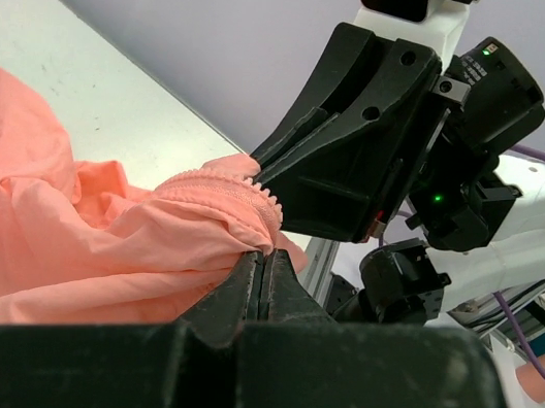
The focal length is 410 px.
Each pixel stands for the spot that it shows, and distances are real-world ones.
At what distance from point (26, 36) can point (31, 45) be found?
1.7cm

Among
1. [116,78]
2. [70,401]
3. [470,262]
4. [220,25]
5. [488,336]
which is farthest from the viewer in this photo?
[488,336]

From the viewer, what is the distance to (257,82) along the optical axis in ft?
2.232

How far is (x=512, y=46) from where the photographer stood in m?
0.549

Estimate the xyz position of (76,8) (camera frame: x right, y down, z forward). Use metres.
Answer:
(-0.341, -0.342, 0.717)

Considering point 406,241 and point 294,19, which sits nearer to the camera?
point 406,241

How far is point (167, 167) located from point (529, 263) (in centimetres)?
42.0

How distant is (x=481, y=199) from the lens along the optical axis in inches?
11.98

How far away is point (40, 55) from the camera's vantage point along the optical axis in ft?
1.716

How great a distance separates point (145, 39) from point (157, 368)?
76.2 cm

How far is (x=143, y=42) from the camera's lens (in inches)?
27.87

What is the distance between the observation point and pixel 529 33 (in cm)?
53.8

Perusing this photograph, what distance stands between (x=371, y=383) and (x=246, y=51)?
27.08 inches

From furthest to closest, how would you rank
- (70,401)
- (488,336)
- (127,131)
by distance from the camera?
(488,336) > (127,131) > (70,401)

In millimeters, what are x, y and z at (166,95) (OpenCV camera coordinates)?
(-166, -171, 644)

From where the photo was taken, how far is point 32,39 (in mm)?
536

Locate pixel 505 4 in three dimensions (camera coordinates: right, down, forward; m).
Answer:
(0.312, -0.267, 0.534)

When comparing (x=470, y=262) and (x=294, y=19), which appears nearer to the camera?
(x=470, y=262)

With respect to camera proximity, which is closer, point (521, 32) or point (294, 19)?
point (521, 32)

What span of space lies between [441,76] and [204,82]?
0.575 metres

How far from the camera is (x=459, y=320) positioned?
0.713 meters

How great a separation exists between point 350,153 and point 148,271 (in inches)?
3.82

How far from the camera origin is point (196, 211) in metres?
0.141
